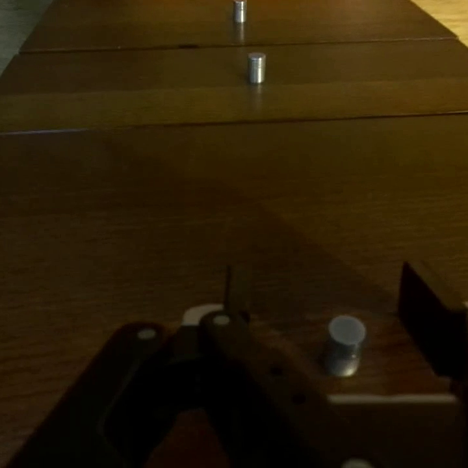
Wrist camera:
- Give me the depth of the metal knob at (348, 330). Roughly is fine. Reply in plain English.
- The camera is 6 inches from the metal knob at (348, 330).
